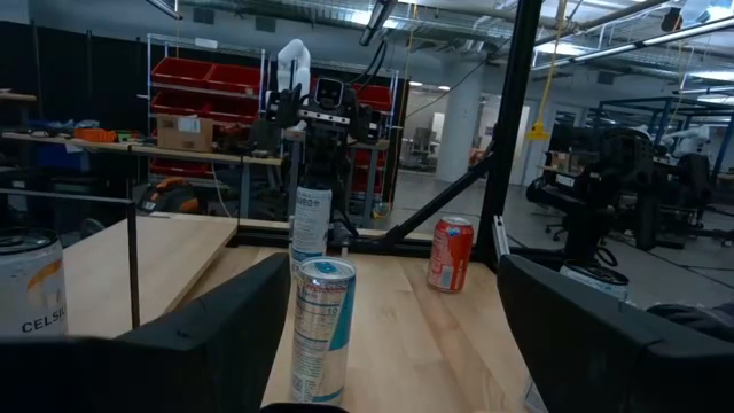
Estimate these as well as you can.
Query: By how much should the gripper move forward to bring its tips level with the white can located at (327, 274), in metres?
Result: about 0.185 metres
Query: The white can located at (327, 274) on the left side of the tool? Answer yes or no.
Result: yes
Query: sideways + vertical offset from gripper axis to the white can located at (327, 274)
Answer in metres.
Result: left 0.047 metres / down 0.106 metres
